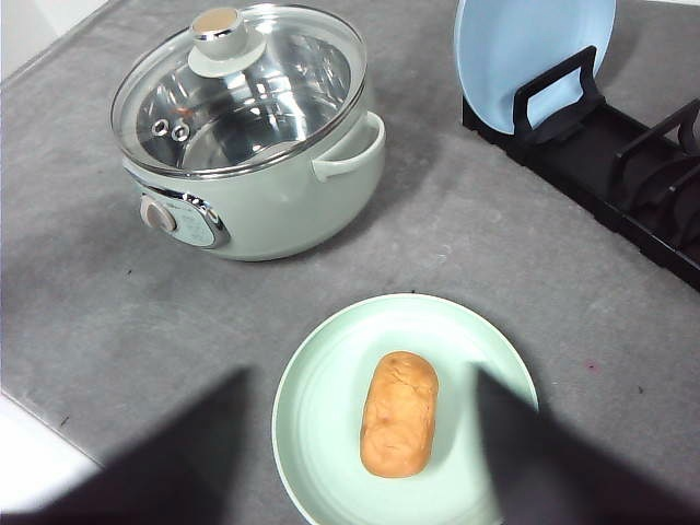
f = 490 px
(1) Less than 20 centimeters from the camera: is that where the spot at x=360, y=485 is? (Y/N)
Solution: N
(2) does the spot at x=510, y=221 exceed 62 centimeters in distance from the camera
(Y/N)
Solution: N
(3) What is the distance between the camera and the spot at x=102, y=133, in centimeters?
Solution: 66.9 centimeters
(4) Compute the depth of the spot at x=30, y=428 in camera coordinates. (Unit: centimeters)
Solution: 43.9 centimeters
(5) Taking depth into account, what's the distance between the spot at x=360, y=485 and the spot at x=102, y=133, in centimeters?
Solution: 57.0 centimeters
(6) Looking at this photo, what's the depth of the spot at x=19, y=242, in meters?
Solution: 0.575 meters
